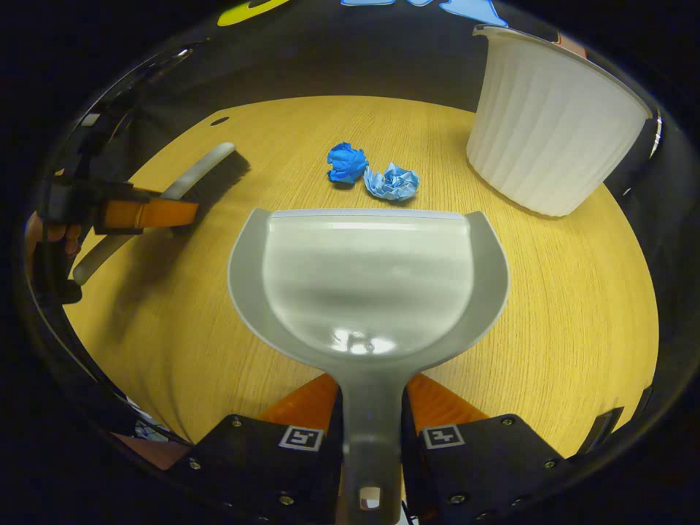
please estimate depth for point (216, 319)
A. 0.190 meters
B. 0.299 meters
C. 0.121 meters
A
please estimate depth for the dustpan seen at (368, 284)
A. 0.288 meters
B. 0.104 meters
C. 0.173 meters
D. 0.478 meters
C
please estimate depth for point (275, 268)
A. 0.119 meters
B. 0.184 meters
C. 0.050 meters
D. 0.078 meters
B
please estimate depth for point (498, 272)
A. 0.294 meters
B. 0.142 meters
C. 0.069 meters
B
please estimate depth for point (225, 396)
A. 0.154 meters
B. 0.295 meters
A
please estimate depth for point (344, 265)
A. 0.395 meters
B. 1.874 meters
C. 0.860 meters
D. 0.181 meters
D
